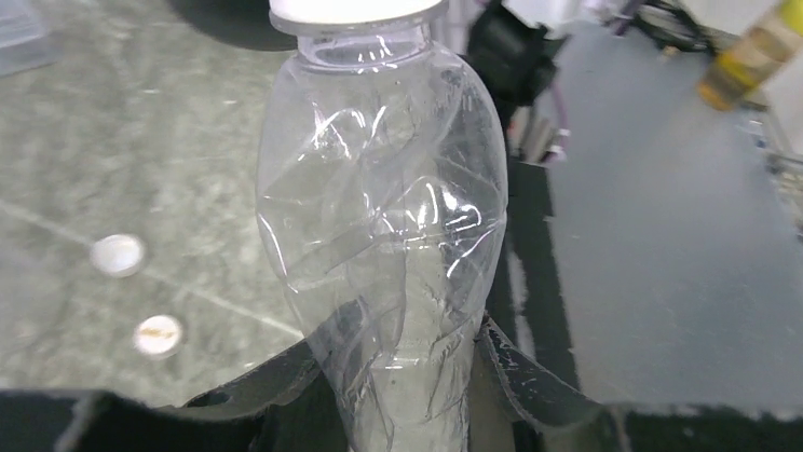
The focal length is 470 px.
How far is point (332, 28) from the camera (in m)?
0.077
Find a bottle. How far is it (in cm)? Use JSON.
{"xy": [380, 188], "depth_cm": 8.8}
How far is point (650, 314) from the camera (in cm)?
48.6
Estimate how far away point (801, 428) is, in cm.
3.4
